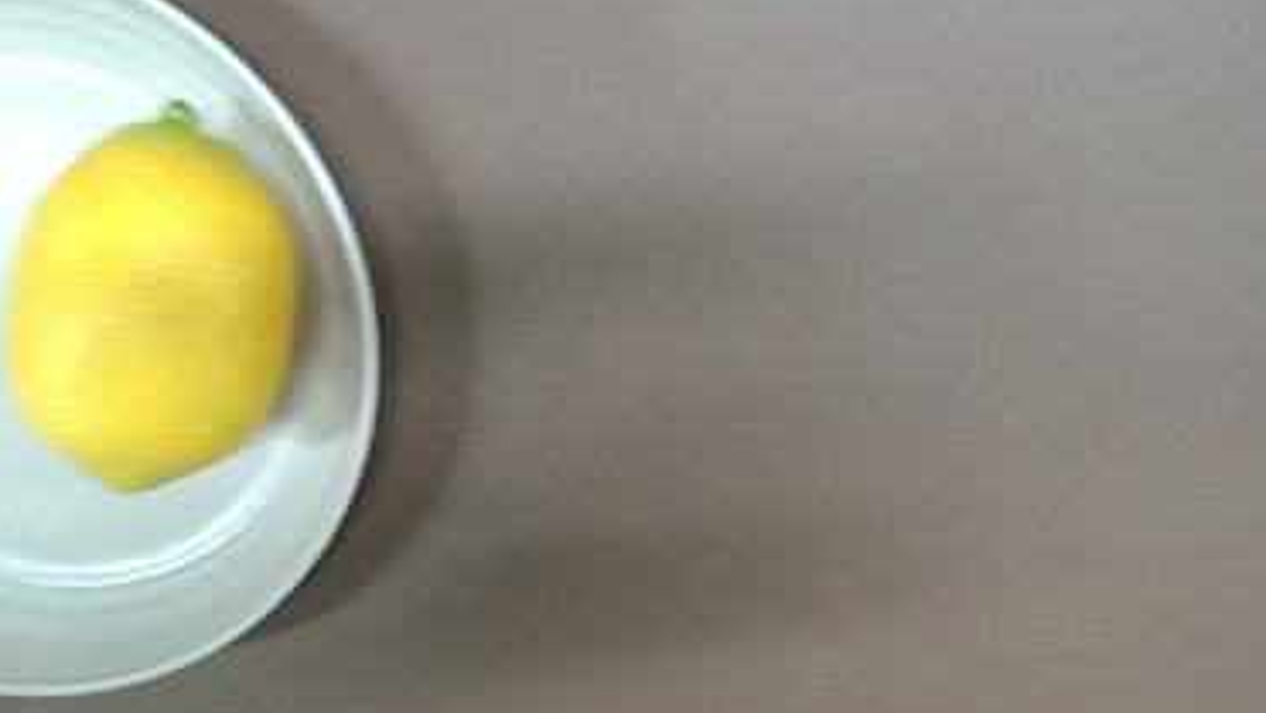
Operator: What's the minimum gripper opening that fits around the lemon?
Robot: 76mm
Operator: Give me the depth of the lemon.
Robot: 295mm
